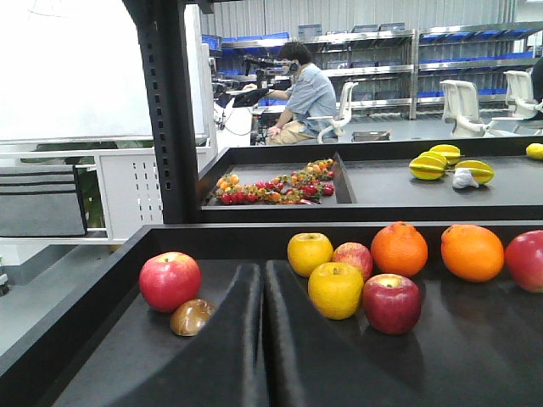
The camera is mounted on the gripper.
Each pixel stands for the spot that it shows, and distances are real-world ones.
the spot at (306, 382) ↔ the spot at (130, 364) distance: 0.56 m.
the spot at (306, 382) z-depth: 0.06 m.
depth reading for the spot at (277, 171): 1.49 m.
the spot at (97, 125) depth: 1.79 m.
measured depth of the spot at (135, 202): 2.07 m.
